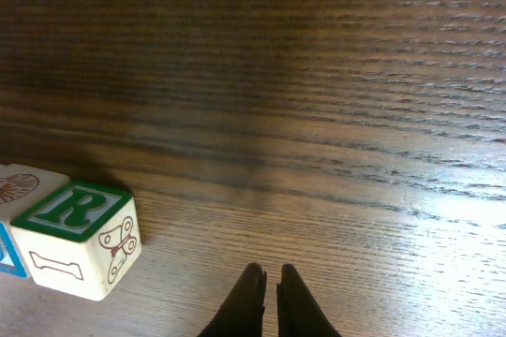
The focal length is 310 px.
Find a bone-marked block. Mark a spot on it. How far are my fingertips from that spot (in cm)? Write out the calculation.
Where the fingertips would meet: at (268, 279), depth ≈ 9.5 cm
Bone-marked block: at (77, 235), depth ≈ 10.0 cm
Forward = object depth - fingertip depth = 10.0 - 9.5 = 0.5 cm
Right of the fingertips ≈ -6.3 cm
Down from the fingertips ≈ -1.2 cm
Total distance = sqrt(forward^2 + right^2 + down^2) = sqrt(0.5^2 + (-6.3)^2 + (-1.2)^2) = 6.4 cm
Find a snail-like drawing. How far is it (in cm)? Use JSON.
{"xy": [116, 240], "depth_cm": 11.4}
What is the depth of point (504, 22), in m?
0.070
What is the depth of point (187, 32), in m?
0.087
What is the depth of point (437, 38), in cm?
7.4
